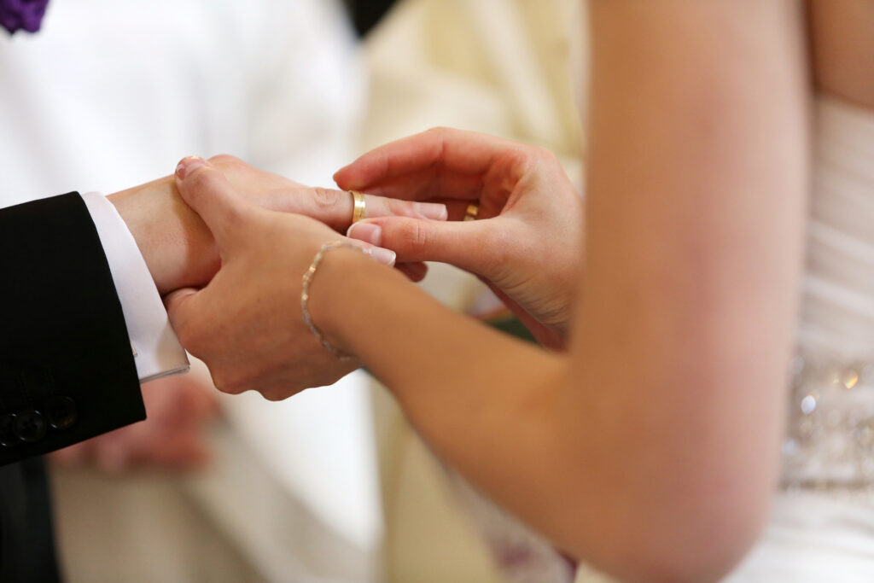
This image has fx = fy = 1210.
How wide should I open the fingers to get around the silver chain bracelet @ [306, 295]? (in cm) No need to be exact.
about 6 centimetres

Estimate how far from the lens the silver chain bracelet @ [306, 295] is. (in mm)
about 667 millimetres

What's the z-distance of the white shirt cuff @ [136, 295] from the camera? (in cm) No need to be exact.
about 78 centimetres

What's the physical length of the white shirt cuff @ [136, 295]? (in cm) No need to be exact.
about 13 centimetres

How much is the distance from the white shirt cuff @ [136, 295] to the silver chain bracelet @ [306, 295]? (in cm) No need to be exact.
about 16 centimetres

